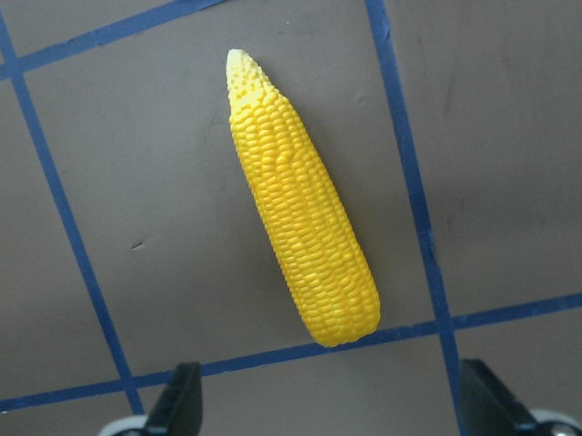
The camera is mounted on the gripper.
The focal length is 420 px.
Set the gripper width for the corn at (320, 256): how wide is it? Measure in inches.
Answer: 1.8 inches
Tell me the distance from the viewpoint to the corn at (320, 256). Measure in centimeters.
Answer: 23.3 centimeters
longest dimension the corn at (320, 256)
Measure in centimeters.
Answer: 17.9 centimeters
